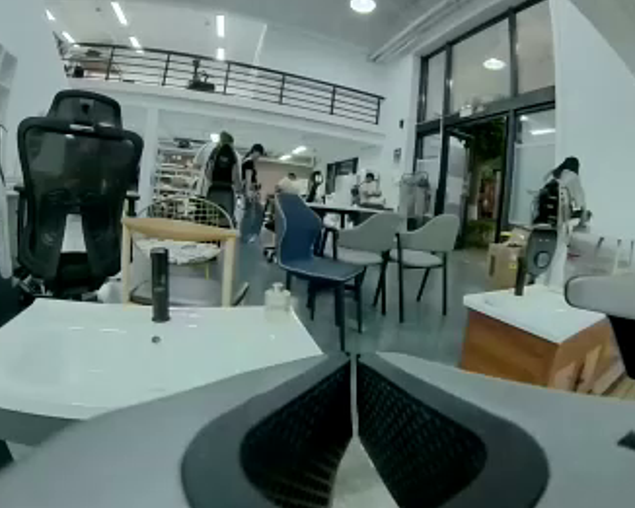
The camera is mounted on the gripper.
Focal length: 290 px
1. Give the depth of point (577, 236) relative to the camera. (in m) Use a full sentence.
The estimated depth of point (577, 236) from the camera is 2.41 m.
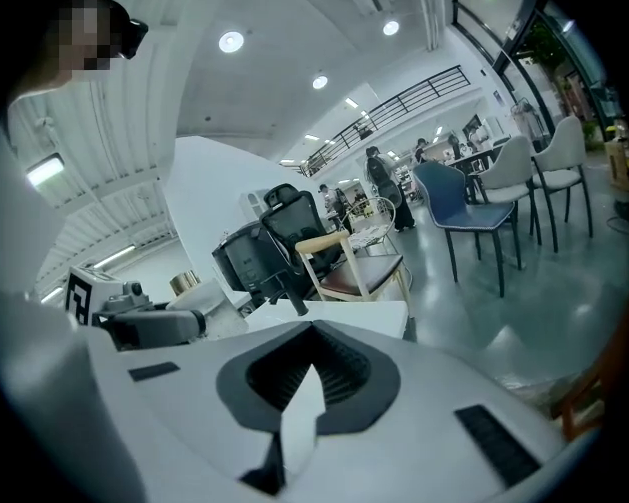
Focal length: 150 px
2. Give the depth of point (420, 295) relative to the camera. (in m) Use a full sentence.
The estimated depth of point (420, 295) from the camera is 0.92 m.
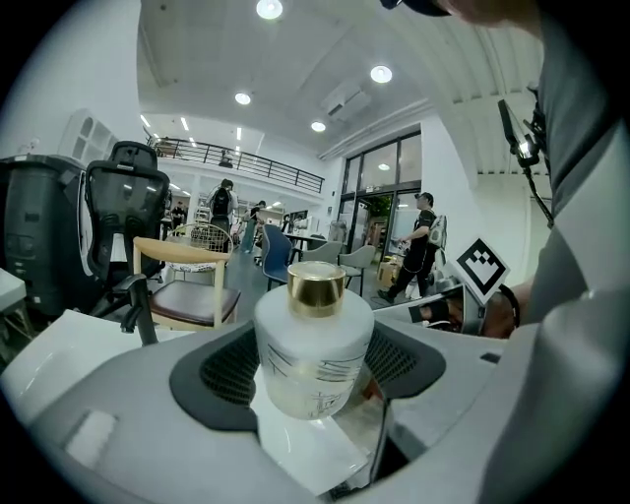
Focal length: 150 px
3. Give the depth of point (358, 117) relative to the camera. (in m) Use a full sentence.
The estimated depth of point (358, 117) from the camera is 4.31 m.
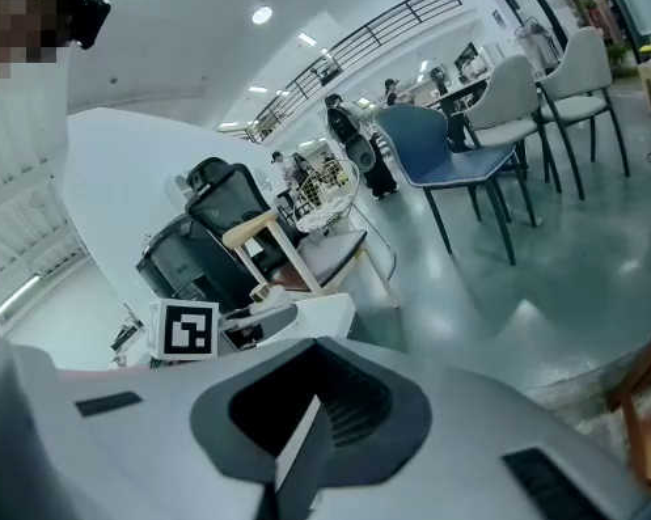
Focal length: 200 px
4. Give the depth of point (233, 193) relative to the camera. (in m) Use a full sentence.
The estimated depth of point (233, 193) from the camera is 1.06 m.
